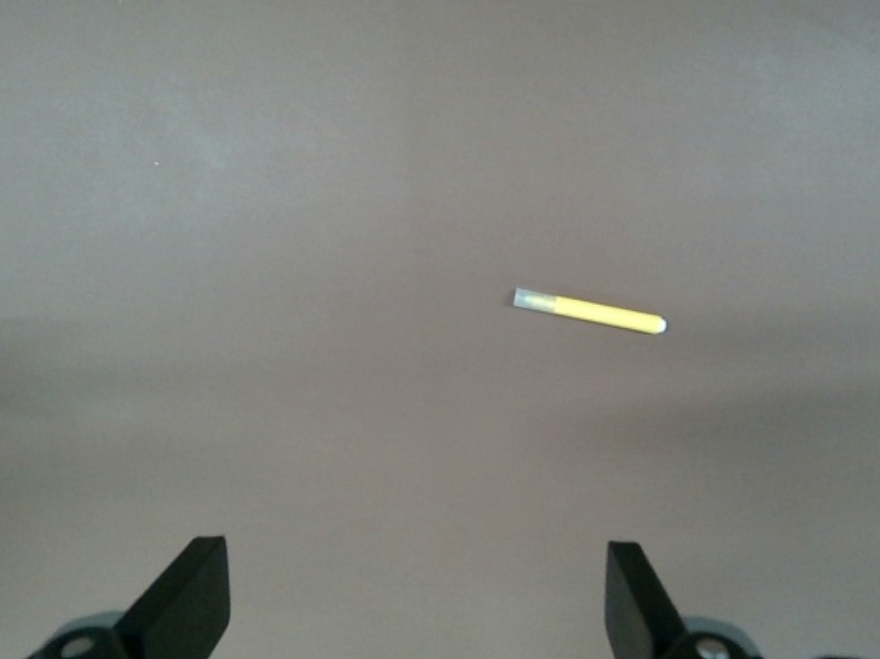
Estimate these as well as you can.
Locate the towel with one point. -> Towel not visible
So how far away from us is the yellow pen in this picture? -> ~55.0 centimeters
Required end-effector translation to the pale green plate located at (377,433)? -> Not found
